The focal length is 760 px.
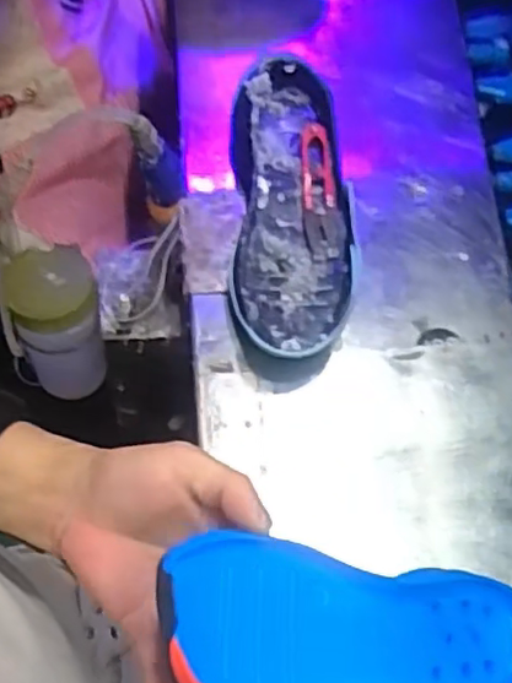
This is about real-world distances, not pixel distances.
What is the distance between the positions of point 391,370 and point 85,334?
26.0cm

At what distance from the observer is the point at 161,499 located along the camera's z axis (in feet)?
1.275

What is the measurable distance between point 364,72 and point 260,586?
503 millimetres

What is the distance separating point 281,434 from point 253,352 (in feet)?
0.206

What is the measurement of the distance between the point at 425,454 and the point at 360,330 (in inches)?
4.22

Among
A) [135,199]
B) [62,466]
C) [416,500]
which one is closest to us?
[62,466]

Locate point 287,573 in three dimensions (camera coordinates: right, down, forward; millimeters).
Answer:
(17, 118, 375)

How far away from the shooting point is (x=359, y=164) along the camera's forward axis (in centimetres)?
66.7

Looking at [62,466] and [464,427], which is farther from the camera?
[464,427]

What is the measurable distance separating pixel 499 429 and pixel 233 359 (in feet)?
0.630

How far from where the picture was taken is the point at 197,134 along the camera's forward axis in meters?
0.686

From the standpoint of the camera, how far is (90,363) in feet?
2.265

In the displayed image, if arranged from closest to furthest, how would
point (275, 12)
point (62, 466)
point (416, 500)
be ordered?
point (62, 466)
point (416, 500)
point (275, 12)

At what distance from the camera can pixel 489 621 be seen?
43.5 centimetres

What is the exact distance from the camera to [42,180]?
841mm

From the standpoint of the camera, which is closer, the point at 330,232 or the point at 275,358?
the point at 275,358

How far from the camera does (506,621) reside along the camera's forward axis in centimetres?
43.8

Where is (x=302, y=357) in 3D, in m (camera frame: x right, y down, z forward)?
(0.032, 0.015, 0.547)

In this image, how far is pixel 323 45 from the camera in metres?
0.726

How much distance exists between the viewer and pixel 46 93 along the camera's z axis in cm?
84.5

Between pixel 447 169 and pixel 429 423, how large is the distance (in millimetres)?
230

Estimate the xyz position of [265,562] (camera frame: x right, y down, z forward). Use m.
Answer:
(0.005, 0.111, 0.370)

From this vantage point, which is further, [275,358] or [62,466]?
[275,358]
